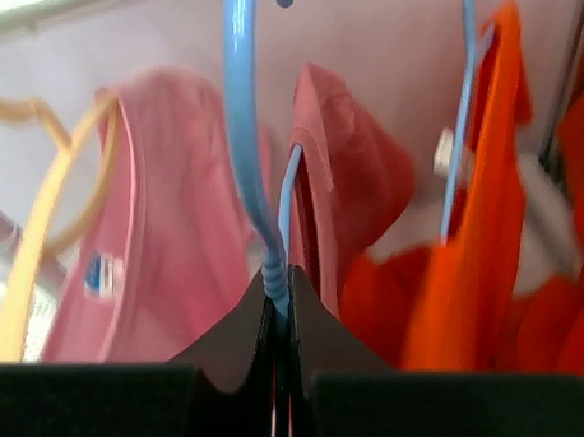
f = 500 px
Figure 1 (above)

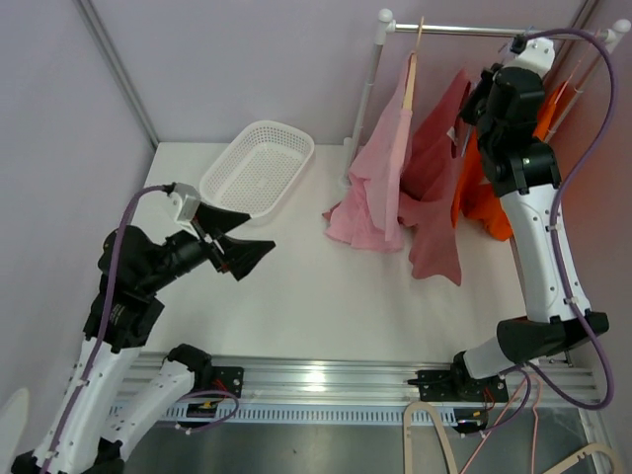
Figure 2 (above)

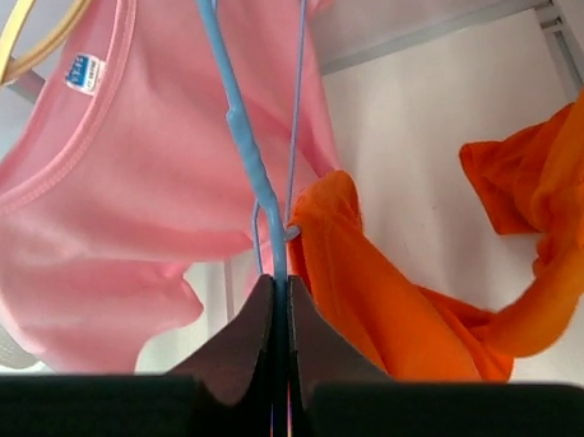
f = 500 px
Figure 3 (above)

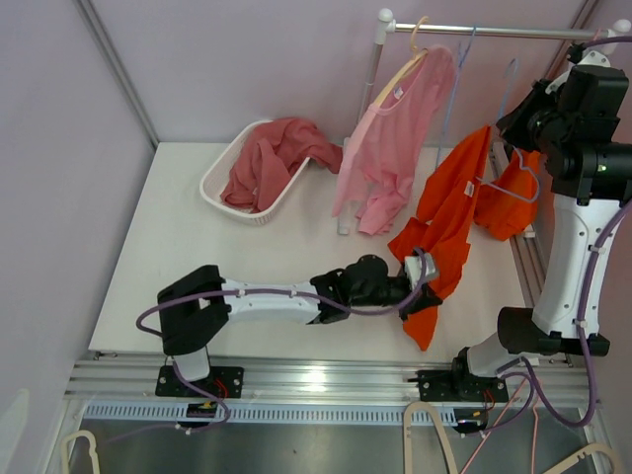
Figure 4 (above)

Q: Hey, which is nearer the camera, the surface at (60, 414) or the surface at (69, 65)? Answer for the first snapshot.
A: surface at (60, 414)
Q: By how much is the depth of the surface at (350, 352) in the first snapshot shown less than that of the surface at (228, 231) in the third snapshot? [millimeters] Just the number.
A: 406
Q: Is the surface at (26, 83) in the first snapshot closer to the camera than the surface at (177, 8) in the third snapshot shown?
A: No
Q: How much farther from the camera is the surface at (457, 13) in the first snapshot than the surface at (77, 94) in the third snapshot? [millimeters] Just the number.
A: 157
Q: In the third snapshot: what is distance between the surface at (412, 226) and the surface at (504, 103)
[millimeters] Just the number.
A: 192
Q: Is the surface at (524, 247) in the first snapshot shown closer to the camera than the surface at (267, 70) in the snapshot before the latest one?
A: No
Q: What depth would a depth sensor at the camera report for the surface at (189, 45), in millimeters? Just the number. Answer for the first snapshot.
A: 459
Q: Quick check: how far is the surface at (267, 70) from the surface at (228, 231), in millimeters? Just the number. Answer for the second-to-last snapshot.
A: 158
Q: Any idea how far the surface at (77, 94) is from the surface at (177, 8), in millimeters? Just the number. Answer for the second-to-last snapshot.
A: 93
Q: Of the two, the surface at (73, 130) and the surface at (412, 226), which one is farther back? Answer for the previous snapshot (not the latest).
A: surface at (412, 226)
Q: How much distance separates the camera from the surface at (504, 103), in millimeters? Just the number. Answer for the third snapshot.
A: 618
